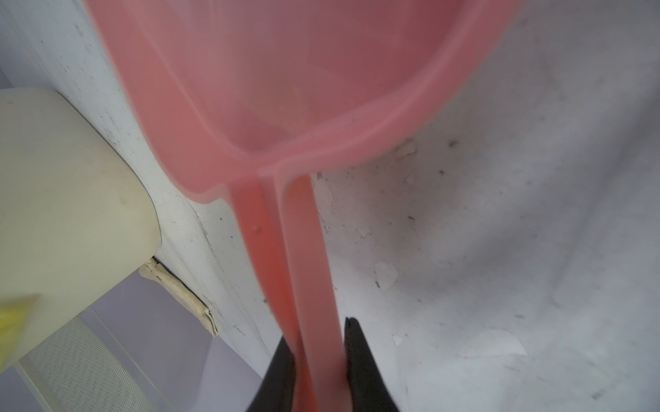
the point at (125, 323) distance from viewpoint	489 millimetres
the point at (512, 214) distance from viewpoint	64 millimetres
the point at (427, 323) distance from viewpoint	106 millimetres
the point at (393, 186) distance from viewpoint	81 millimetres
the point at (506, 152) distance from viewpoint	58 millimetres
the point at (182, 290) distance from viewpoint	397 millimetres
